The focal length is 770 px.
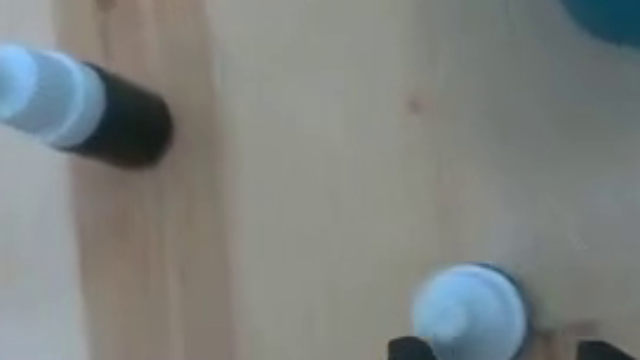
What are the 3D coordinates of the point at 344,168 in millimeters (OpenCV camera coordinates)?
(6, -2, 167)

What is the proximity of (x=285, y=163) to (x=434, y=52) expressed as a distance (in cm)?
4.0

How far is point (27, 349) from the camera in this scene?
0.619 ft

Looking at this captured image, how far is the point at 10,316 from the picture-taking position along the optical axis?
0.19 meters

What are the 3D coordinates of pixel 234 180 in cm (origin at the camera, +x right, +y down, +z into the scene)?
(-1.8, 0.0, 17.6)

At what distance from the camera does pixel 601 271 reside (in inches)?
5.67

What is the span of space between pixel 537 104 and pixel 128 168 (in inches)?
3.69

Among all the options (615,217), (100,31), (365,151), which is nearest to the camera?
(615,217)

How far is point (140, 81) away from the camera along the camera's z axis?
18.9 cm

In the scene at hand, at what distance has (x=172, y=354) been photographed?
0.17 meters

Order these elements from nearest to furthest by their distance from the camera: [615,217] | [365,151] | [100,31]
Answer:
[615,217], [365,151], [100,31]

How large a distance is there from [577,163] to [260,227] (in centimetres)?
7.0

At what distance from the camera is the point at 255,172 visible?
175 millimetres

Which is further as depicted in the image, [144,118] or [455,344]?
[144,118]

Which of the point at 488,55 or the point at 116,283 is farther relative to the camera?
the point at 116,283

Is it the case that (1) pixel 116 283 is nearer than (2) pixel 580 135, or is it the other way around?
(2) pixel 580 135

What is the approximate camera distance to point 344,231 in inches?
6.49

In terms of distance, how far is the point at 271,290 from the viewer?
0.17 m

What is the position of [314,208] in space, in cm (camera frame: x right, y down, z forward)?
(-0.1, 0.6, 16.8)

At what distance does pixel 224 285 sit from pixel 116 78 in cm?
4.9

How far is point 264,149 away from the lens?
17.5 centimetres

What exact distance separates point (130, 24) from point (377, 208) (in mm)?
76
